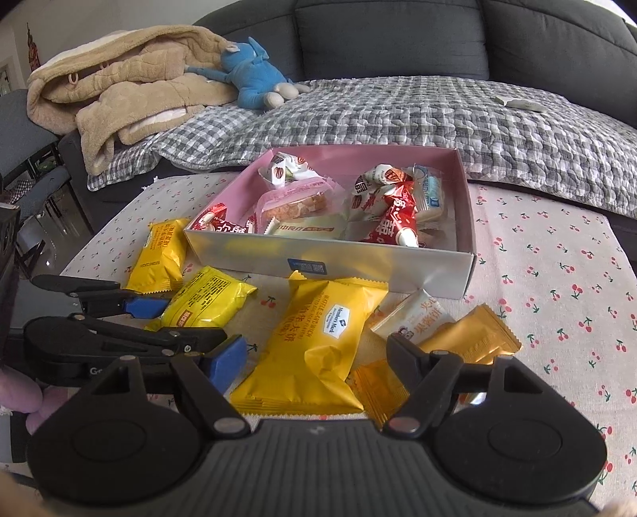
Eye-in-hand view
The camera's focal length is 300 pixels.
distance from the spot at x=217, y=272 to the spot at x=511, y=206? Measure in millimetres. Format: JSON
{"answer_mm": 325}
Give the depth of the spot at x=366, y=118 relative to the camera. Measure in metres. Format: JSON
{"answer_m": 0.392}
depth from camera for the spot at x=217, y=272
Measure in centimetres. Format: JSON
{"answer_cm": 24.5}
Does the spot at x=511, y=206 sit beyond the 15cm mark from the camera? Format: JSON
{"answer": true}
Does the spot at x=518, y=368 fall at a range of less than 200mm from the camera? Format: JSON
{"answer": true}
